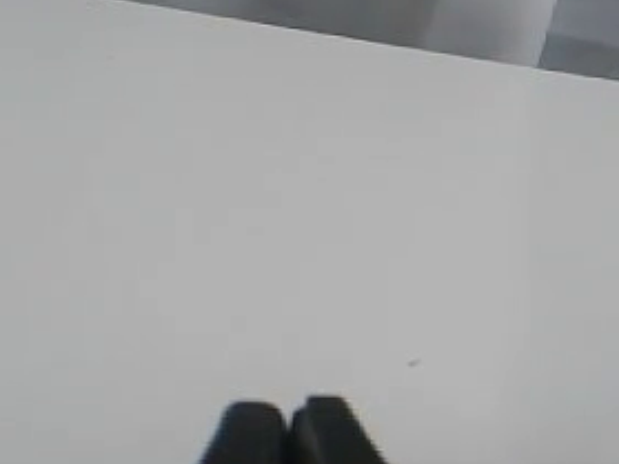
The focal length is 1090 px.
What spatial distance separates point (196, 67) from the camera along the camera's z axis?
1.963 ft

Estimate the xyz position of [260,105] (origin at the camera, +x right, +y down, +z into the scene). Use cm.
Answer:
(-2.6, -6.6, 57.2)

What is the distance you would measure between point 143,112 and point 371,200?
131 millimetres

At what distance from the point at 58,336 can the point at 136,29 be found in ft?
0.900

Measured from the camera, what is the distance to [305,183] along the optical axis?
1.680 ft

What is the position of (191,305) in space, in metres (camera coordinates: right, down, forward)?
(-0.046, 0.029, 0.428)

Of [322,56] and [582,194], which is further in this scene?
[322,56]

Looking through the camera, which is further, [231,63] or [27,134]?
[231,63]

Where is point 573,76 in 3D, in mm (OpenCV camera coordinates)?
(156, -92, 651)

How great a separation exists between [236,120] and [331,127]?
0.161ft

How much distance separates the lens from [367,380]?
1.332 ft

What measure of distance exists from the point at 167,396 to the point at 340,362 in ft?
0.223

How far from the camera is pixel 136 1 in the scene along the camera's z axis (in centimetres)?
70.1

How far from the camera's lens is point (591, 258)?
1.611 ft

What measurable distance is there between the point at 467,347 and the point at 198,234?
4.90 inches

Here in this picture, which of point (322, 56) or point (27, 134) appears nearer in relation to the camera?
point (27, 134)

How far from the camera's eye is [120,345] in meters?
0.404

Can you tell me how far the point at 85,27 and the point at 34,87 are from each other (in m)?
0.080

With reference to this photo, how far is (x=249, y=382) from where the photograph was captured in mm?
396

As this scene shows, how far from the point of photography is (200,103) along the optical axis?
22.27 inches

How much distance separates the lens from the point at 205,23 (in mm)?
649
